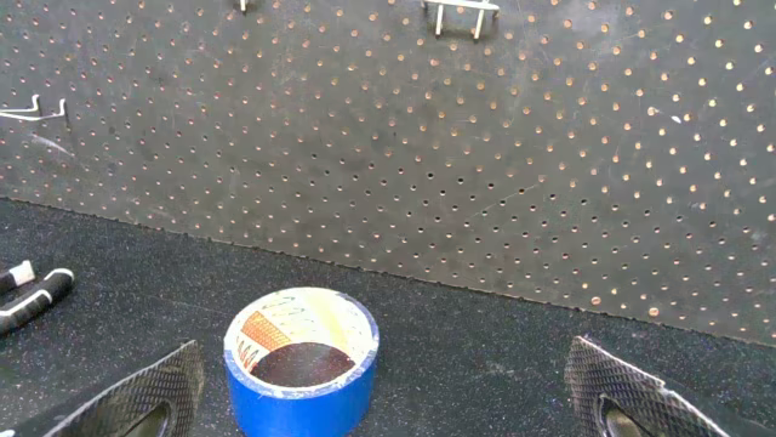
Query: Sideways and up-down adjustment to point the claw at the tape roll @ <301, 365>? [cm] Tell me briefly.
Result: Just 6.1 centimeters left and 14.5 centimeters down.
Query: What's the along-axis gap between the gripper tips and the tape roll @ <301, 365>? [cm] Answer in a sentence.
Result: That'd be 12.2 centimeters.
